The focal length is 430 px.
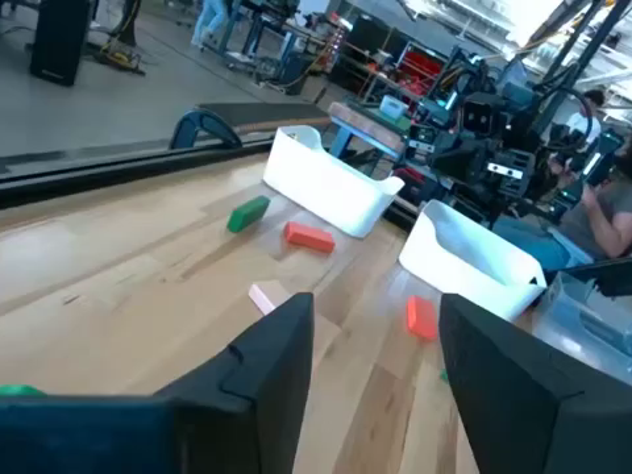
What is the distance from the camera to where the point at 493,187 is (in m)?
0.563

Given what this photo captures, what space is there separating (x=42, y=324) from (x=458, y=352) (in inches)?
11.12

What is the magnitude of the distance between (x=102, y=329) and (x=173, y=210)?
19.6 cm

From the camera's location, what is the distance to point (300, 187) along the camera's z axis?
2.059 feet

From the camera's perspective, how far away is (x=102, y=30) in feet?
13.142

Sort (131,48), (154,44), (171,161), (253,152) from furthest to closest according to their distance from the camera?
(154,44)
(131,48)
(253,152)
(171,161)

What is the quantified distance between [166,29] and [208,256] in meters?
6.012

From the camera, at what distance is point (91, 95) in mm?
3114

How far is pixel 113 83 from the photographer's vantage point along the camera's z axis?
3.502 meters

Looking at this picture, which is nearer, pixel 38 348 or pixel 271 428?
pixel 271 428

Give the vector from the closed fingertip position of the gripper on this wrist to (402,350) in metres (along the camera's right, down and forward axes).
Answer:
(0.071, 0.097, 0.323)

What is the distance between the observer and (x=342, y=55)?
444.7cm

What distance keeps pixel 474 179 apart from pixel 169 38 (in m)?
5.657

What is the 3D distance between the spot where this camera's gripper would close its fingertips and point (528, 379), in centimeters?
4.8

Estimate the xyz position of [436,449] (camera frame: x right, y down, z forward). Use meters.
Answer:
(0.097, 0.170, 0.332)

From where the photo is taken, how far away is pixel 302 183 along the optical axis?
62.5cm

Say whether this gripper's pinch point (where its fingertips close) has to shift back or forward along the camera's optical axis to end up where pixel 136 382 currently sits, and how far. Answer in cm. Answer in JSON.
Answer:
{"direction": "forward", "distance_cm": 16.6}

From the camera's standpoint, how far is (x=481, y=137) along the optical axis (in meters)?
0.574

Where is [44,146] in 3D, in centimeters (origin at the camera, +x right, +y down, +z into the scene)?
(-139.0, -46.3, 227.6)

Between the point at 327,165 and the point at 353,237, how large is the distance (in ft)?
0.368

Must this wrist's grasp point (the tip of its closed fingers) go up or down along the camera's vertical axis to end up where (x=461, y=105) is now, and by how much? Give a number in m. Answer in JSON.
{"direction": "up", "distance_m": 0.197}

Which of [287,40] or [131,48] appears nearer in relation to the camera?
[131,48]

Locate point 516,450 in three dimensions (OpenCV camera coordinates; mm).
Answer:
(33, 35, 67)

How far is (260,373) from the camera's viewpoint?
0.066 m

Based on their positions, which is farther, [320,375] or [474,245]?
[474,245]

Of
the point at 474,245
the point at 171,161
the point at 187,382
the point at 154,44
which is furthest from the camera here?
the point at 154,44

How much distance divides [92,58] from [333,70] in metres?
2.226
